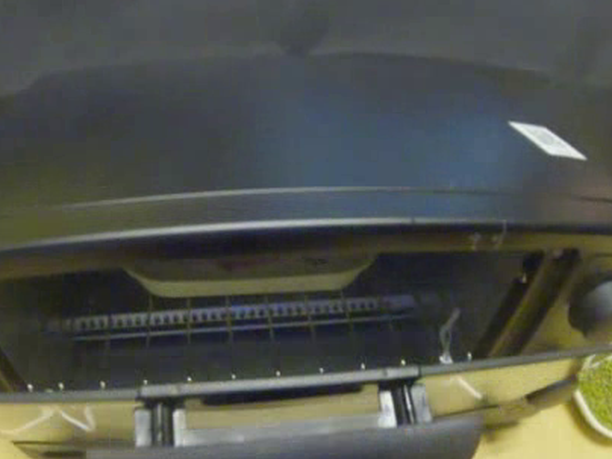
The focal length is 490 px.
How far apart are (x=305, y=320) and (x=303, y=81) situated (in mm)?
182

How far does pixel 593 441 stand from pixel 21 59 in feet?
2.00

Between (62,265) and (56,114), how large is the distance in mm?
150

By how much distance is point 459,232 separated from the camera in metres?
0.16

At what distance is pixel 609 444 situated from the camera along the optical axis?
0.924ft

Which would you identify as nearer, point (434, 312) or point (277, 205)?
point (277, 205)

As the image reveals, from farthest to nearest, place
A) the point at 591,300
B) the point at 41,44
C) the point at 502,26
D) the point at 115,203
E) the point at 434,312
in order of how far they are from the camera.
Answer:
the point at 502,26 > the point at 41,44 > the point at 434,312 > the point at 591,300 > the point at 115,203

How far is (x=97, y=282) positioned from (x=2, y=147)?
13.5 cm

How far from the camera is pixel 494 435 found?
0.953 ft

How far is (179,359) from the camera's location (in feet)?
0.98

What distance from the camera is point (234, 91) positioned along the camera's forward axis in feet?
0.88

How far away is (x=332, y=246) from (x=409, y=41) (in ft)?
1.30

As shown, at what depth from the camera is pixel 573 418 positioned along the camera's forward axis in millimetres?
303

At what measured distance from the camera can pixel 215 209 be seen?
0.505 ft

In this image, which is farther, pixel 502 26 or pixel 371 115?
pixel 502 26

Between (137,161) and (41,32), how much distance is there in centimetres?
31.8

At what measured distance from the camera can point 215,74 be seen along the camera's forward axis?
301 millimetres

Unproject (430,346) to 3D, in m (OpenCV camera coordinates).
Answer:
(0.088, 0.088, 0.319)

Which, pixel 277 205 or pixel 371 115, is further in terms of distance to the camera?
pixel 371 115

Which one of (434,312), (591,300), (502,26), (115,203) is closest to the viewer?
(115,203)

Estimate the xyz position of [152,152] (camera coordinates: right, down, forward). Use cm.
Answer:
(-6.2, -3.8, 19.3)

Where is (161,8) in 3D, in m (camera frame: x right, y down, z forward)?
(-0.120, -0.241, 0.395)

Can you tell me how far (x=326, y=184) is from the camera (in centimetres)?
17.2
